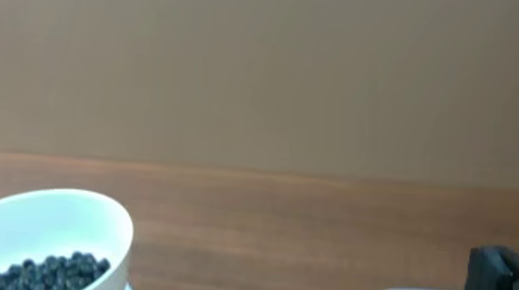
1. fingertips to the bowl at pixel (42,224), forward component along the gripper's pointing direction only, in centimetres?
29.7
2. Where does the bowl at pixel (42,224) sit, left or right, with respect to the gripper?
left
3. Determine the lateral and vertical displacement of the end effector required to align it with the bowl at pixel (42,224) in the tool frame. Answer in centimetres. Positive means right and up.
(-18.1, -24.0)
